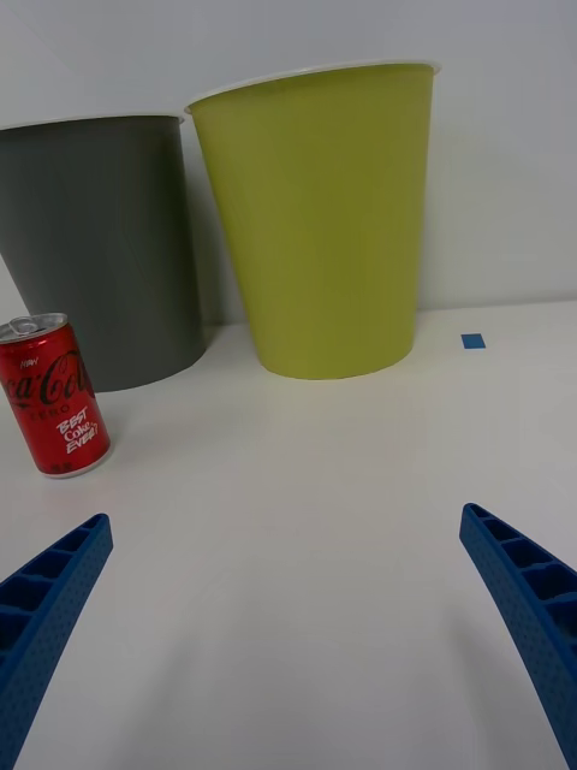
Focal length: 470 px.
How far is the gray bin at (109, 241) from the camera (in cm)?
39.4
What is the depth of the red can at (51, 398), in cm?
31.6
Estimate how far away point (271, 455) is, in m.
0.322
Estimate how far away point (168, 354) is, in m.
0.462
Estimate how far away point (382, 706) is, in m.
0.168
